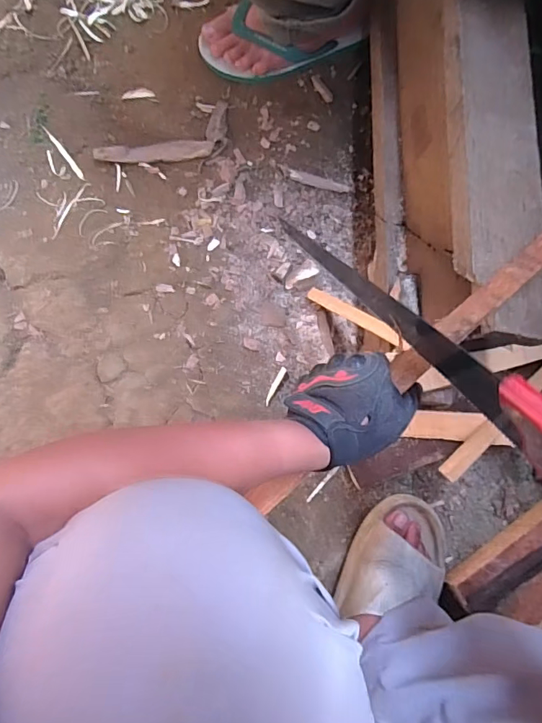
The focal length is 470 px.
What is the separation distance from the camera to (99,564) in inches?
7.31

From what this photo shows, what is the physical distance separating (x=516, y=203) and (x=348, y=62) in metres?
0.409

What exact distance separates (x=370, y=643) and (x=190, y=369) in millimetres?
395

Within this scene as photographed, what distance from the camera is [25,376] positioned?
645mm

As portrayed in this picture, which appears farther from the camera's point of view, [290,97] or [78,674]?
[290,97]

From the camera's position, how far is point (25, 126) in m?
0.696

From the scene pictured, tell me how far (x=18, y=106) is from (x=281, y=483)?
0.669 meters

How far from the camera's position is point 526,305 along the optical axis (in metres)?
0.481

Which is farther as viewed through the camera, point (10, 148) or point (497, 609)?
point (10, 148)

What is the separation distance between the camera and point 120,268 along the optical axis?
26.75 inches

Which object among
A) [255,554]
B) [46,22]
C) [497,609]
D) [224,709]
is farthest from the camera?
[46,22]

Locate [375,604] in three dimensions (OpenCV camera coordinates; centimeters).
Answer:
(12.0, 28.0, 54.2)

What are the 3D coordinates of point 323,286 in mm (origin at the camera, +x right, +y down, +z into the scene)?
(77, -110, 691)

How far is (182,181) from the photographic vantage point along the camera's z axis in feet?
2.304

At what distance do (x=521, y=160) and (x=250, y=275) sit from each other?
0.362m

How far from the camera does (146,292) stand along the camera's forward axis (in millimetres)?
672

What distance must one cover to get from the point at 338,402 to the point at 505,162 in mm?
333

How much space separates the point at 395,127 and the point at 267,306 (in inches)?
11.80

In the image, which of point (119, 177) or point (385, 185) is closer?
point (385, 185)

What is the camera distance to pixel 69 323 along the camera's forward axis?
0.658m

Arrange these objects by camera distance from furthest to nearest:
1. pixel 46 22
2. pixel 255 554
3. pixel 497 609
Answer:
pixel 46 22
pixel 497 609
pixel 255 554

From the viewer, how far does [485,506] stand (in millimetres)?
654

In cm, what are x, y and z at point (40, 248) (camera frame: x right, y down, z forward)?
(-33.4, -16.4, 68.2)
